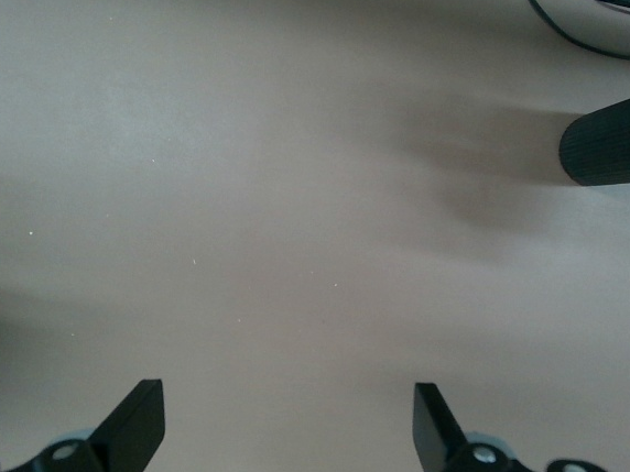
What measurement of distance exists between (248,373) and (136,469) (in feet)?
1.561

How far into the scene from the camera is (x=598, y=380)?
58.2 cm

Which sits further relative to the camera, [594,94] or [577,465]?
[594,94]

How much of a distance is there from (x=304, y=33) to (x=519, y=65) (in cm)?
28.2

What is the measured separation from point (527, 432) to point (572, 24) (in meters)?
0.556

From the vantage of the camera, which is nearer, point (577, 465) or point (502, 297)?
point (577, 465)

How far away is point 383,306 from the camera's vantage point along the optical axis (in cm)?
57.7

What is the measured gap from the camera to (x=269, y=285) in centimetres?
57.5

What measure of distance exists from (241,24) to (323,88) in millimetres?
132

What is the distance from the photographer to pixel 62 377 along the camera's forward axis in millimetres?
588

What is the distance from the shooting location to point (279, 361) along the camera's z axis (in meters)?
0.584

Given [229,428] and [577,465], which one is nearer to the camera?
[577,465]

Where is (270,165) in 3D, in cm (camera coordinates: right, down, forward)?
(-5.8, -9.2, 56.2)

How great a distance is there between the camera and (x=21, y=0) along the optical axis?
54.7cm

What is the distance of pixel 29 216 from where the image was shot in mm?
569

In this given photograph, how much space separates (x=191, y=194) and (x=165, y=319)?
0.572 feet

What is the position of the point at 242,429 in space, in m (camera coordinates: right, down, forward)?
(-0.101, 0.271, 0.592)

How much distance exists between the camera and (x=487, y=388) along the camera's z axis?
585 millimetres

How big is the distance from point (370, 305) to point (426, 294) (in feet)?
0.254

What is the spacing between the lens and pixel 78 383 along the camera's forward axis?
0.588 m

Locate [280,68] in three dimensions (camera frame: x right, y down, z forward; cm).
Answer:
(-4.5, -21.6, 55.1)
